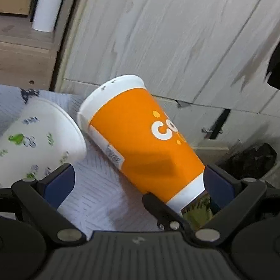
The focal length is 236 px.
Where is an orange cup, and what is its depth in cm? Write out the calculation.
Location: (143, 147)
Opposite edges: (118, 169), (170, 120)
Size in pixels = √((170 − 118)² + (169 − 120)²) = 71 px
True size ≈ 6.9 cm
Depth = focal length × true size / size in pixels = 236 × 6.9 / 71 = 22.9 cm
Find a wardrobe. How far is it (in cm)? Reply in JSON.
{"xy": [180, 12], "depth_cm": 47.2}
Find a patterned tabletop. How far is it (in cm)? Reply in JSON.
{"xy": [102, 189], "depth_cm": 22.9}
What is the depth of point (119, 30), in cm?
47.5
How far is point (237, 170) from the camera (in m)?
1.014
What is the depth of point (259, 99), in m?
0.792
